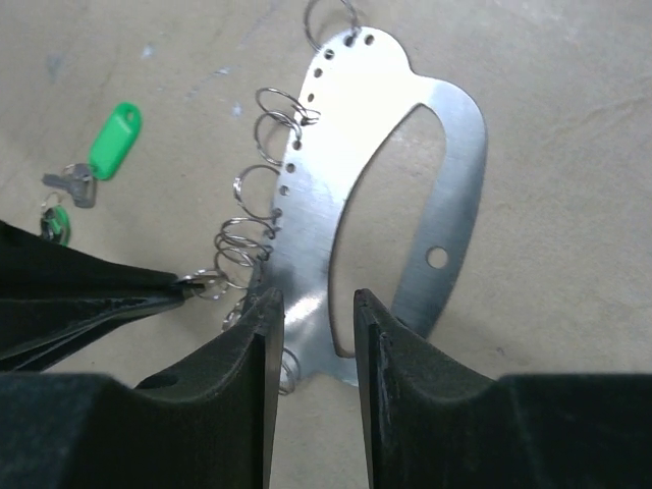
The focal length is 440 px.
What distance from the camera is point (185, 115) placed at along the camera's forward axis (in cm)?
22.2

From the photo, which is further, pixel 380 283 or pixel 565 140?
pixel 380 283

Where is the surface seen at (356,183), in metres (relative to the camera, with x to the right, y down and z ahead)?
(0.012, -0.024, 0.180)

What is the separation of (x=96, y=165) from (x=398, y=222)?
18.0cm

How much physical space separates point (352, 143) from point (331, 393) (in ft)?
0.346

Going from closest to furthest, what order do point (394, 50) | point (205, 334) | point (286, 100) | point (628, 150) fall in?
point (628, 150) → point (394, 50) → point (286, 100) → point (205, 334)

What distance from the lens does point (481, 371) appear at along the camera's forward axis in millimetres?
160

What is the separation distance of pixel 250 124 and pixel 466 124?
0.097 meters

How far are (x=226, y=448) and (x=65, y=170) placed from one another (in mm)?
264

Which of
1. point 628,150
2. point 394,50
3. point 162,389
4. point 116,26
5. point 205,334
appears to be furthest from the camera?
point 116,26

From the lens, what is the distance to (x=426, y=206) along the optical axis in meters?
0.167

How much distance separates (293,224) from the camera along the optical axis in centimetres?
19.4

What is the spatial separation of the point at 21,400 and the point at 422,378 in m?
0.059

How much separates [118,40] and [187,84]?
6.1 centimetres

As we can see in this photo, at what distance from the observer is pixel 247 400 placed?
0.077 m

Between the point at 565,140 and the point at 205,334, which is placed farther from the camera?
the point at 205,334

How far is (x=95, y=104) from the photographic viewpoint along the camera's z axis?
0.834ft

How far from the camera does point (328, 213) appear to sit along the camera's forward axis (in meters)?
0.186

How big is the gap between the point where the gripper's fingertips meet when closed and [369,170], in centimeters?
5.8

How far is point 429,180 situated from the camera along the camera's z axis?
166mm

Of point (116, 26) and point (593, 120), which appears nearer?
point (593, 120)

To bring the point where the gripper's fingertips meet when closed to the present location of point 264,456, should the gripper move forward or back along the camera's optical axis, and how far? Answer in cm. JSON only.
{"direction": "back", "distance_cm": 5.2}

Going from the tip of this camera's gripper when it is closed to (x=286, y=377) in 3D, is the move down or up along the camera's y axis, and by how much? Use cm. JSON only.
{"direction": "down", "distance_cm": 4.2}

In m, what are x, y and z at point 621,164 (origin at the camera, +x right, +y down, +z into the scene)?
(0.092, -0.025, 0.138)

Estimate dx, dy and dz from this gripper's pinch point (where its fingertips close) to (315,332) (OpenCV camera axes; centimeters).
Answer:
(-0.2, 2.0, 4.1)

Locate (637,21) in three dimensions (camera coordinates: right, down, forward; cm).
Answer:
(9.5, -6.8, 13.5)

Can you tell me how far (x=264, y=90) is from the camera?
0.655ft
